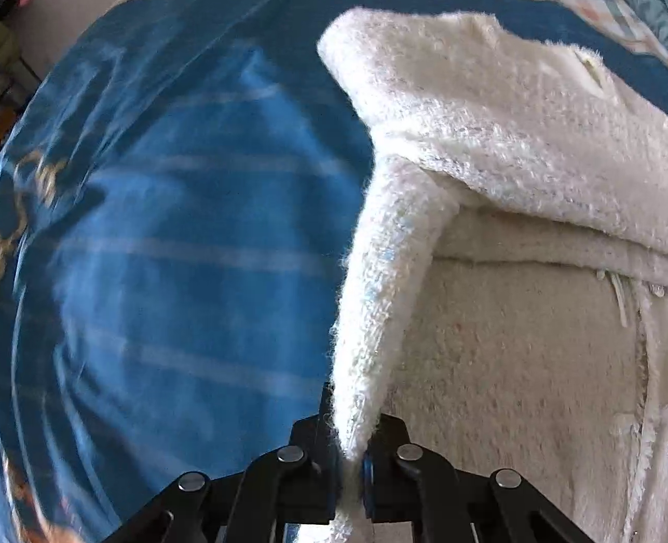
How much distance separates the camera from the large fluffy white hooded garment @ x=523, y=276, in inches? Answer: 4.8 inches
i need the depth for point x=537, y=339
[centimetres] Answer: 11.0 centimetres
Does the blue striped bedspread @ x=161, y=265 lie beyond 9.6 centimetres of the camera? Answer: Yes
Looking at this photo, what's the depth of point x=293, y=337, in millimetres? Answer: 143 millimetres
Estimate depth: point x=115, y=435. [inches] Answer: 5.1 inches
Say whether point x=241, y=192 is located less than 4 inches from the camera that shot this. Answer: No
